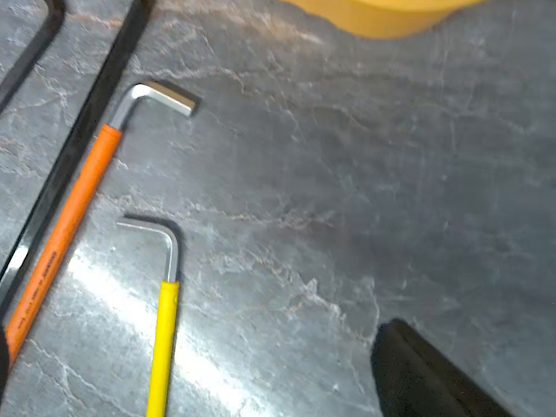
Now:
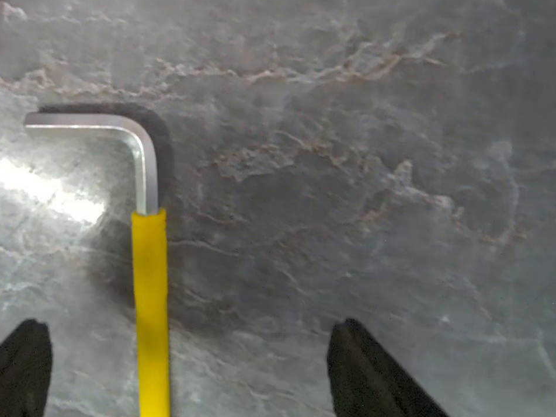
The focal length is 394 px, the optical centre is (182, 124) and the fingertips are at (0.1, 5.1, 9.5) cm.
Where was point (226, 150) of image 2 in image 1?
[216, 255]
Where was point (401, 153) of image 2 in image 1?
[311, 274]
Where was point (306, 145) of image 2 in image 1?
[259, 260]
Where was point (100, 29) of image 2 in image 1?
[161, 180]
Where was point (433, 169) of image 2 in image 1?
[329, 286]
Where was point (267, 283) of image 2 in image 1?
[231, 340]
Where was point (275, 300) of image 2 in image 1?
[235, 352]
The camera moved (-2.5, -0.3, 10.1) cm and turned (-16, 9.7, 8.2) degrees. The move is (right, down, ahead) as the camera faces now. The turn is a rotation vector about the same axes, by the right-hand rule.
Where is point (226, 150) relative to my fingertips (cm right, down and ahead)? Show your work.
Same point in image 1: (216, 255)
Lens distortion: small
With the camera's turn undone = (216, 255) rotated by (16, -9.7, -8.2) degrees = (159, 139)
Disparity in x = 159 - 226 = -67 px
Pixels from centre = 159 - 182 = -23 px
Depth = (focal length · move right - pixels from centre · move ahead) / disparity = (394 · (-2.5) - (-23) · 10.1) / (-67) = (-985 - (-232.3)) / (-67) = -752.7 / (-67) = 11.2 cm
Right of the camera = (x - centre x) · depth / focal length = (226 - 182) · 11.2 / 394 = 1.3 cm
Down from the camera = (y - centre y) · depth / focal length = (150 - 124) · 11.2 / 394 = 0.7 cm
From the fingertips = (right, down, depth) - fingertips = (1.3, 0.7, 11.2) - (0.1, 5.1, 9.5) = (1.2, -4.4, 1.7) cm
Between the fingers? no
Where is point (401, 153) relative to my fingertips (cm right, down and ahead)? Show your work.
Same point in image 1: (311, 274)
Lens distortion: small
With the camera's turn undone = (311, 274) rotated by (16, -9.7, -8.2) degrees = (246, 141)
Disparity in x = 246 - 401 = -155 px
Pixels from centre = 246 - 182 = 64 px
Depth = (focal length · move right - pixels from centre · move ahead) / disparity = (394 · (-2.5) - 64 · 10.1) / (-155) = (-985 - 646.4) / (-155) = -1631.4 / (-155) = 10.5 cm
Right of the camera = (x - centre x) · depth / focal length = (401 - 182) · 10.5 / 394 = 5.8 cm
Down from the camera = (y - centre y) · depth / focal length = (153 - 124) · 10.5 / 394 = 0.8 cm
From the fingertips = (right, down, depth) - fingertips = (5.8, 0.8, 10.5) - (0.1, 5.1, 9.5) = (5.7, -4.3, 1.0) cm
Between the fingers? no
